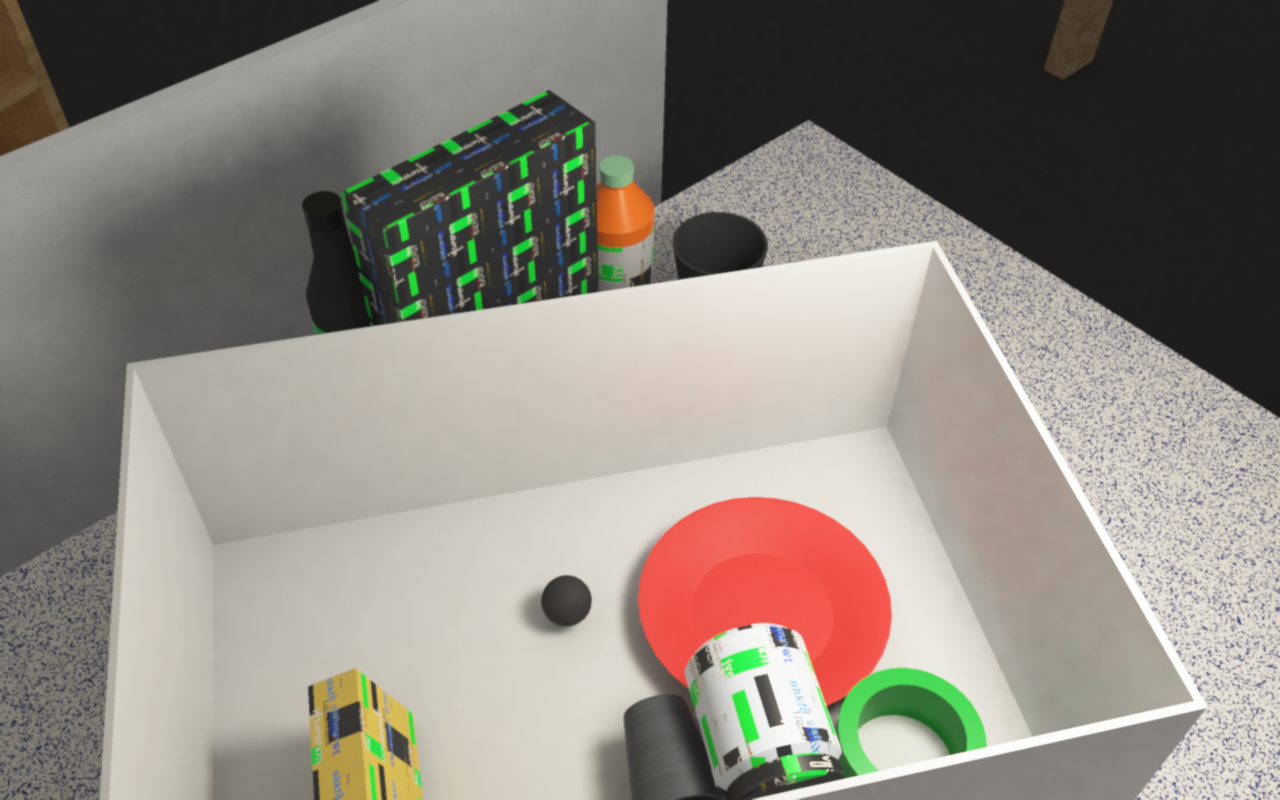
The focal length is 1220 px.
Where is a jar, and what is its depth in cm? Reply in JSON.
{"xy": [762, 713], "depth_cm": 78.6}
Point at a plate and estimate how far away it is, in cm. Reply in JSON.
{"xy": [769, 583], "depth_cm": 98.2}
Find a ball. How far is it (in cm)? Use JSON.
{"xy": [566, 600], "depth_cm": 93.1}
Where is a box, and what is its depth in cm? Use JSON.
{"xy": [482, 218], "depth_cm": 94.3}
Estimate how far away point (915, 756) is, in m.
0.891
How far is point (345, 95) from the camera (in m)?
1.263
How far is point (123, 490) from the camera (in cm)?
77.2
